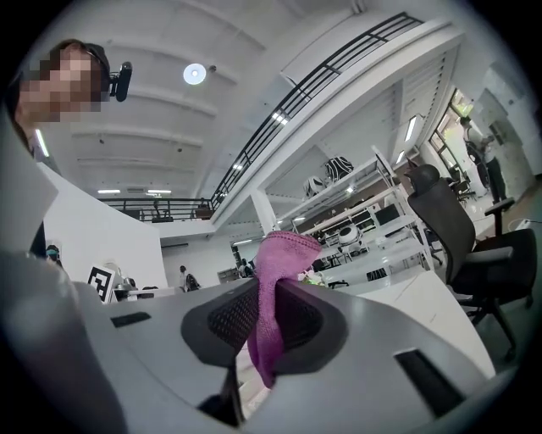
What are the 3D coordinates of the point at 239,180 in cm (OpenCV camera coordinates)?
(-71.3, -78.3, 284.3)

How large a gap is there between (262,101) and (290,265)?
4.378 metres

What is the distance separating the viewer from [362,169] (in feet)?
4.553

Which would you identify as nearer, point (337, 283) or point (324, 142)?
point (324, 142)

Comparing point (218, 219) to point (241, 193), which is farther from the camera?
point (218, 219)

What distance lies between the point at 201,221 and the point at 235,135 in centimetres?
310.3

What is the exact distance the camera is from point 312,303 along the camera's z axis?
0.214 ft

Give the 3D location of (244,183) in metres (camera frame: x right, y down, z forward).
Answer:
(-0.575, -0.699, 2.761)

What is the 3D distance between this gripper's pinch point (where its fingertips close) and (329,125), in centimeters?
215.5

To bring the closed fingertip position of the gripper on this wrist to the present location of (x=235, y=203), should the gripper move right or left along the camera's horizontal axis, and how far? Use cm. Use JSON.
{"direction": "left", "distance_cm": 88.9}

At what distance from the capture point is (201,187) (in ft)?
17.362

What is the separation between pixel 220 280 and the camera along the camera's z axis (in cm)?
425.6

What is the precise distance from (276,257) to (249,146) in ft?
11.376

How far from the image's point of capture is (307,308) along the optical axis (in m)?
0.067

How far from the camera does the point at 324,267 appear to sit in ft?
9.257

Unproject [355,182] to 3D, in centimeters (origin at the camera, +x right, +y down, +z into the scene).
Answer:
(139.1, -52.7, 182.7)

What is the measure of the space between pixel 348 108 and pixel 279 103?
154.1 cm

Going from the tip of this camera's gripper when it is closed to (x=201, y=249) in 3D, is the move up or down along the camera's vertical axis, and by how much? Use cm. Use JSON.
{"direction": "down", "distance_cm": 125.1}

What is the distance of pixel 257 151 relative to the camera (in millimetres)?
2816

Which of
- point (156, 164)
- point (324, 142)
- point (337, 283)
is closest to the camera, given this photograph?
point (324, 142)

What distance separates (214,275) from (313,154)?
4933 millimetres

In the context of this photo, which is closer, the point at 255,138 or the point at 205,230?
the point at 255,138

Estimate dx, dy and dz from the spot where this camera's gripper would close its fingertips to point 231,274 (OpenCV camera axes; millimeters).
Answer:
(-1498, 2265, 4499)

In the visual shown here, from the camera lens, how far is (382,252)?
5.651 feet

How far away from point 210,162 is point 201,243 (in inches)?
122.17

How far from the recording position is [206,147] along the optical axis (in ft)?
14.833

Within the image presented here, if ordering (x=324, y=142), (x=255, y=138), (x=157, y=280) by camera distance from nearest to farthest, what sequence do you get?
(x=157, y=280)
(x=324, y=142)
(x=255, y=138)
